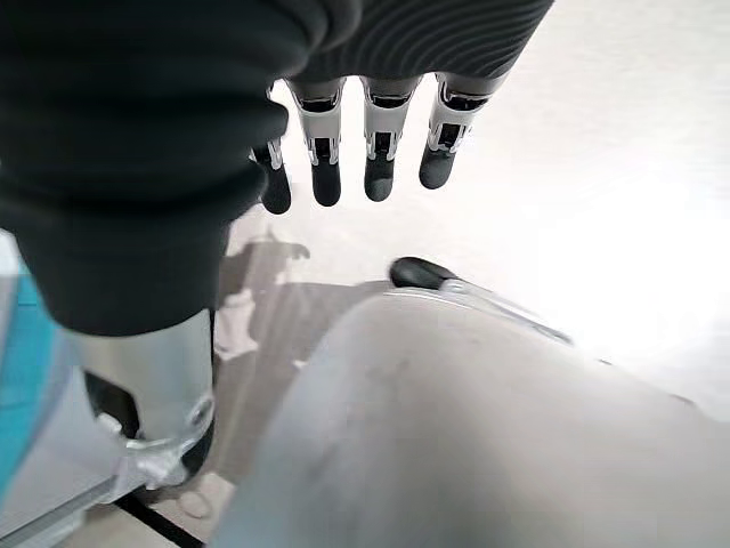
Question: the point at (627,349) or the point at (228,457) nearer to camera
Answer: The point at (627,349) is nearer.

Question: Need to know the nearer one: the point at (154,155) or the point at (605,107).
Answer: The point at (154,155) is closest.

Question: How far away does the point at (297,218) sit from the point where this was shot, in centimeters?
Answer: 65.8 centimeters.

Question: So how far away from us is the point at (724,201) in this picture, in centimeters?
Answer: Somewhere near 49.1 centimeters.

Question: Tell me the distance from the camera to the point at (399,251). Answer in centimeters.
Answer: I'd say 61.0 centimeters.

